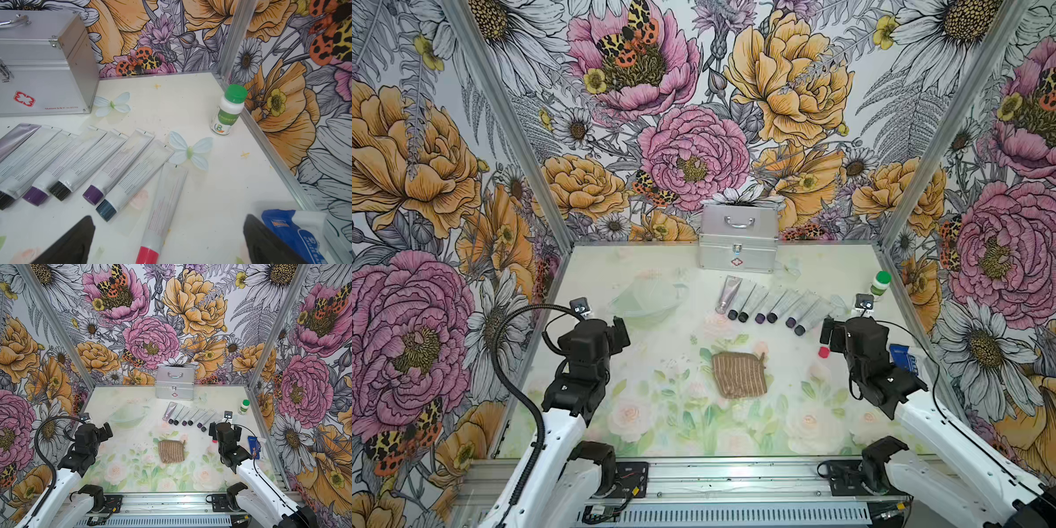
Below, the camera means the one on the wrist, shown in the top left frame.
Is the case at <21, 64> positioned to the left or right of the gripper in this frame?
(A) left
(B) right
(A)
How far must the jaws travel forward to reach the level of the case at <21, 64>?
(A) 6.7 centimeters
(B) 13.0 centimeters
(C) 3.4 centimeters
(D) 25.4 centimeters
(D)
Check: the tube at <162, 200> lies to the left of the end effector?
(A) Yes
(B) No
(A)
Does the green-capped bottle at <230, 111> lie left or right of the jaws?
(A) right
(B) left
(A)
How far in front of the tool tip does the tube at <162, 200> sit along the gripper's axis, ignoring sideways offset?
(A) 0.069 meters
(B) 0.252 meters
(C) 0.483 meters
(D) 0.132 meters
(D)
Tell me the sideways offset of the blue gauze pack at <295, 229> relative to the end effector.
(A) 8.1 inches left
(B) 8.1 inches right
(B)
